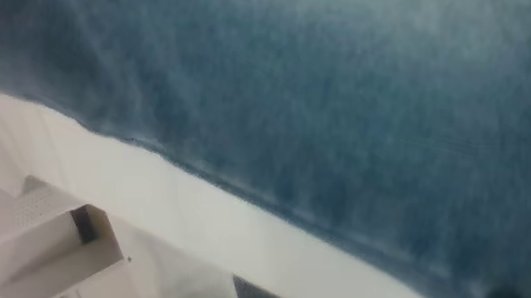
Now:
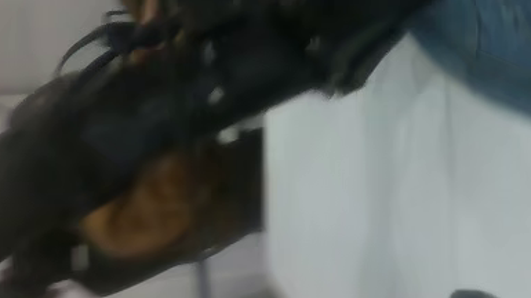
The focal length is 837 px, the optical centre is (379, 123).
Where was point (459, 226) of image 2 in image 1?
out of view
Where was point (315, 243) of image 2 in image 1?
out of view
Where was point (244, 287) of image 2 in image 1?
[13, 256]
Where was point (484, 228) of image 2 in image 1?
out of view
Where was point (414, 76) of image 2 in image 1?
out of view
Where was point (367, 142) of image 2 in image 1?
out of view
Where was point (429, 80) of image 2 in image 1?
out of view
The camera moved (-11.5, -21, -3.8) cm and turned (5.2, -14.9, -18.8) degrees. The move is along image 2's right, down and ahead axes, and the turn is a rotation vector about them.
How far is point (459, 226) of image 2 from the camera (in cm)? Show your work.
Same point in image 1: out of view, so can't triangulate
Depth ≈ 48.7 cm
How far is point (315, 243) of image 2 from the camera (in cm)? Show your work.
Same point in image 1: out of view, so can't triangulate
Depth ≈ 75.0 cm
